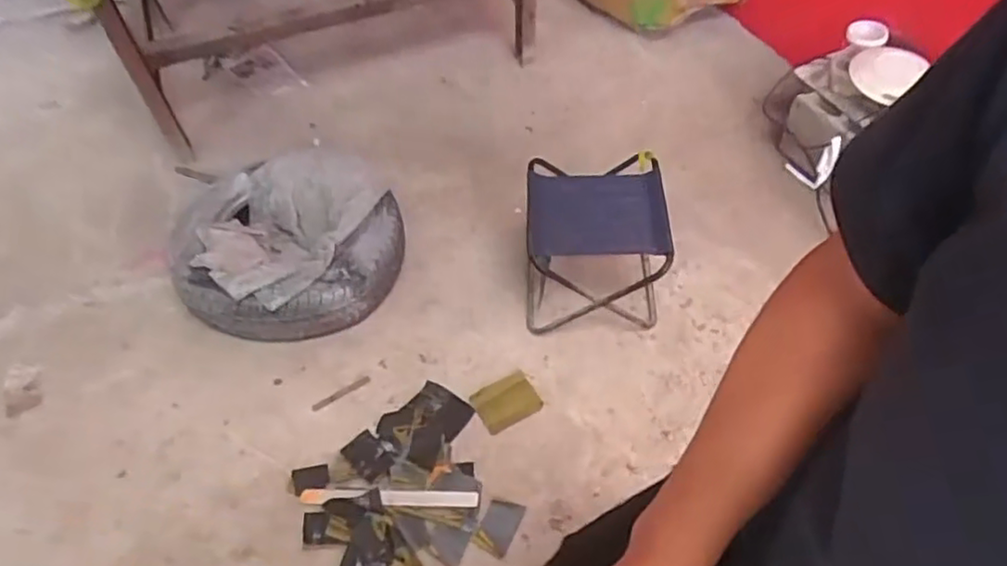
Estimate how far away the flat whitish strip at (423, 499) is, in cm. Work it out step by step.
Edge pixels: (380, 497), (479, 499)
True size ≈ 20.2 cm
Apparent size = √((479 − 380)² + (499 − 497)²) = 99 px
Focal length ≈ 660 px
Distance = focal length × true size ÷ apparent size = 660 × 20.2 ÷ 99 = 134.7 cm
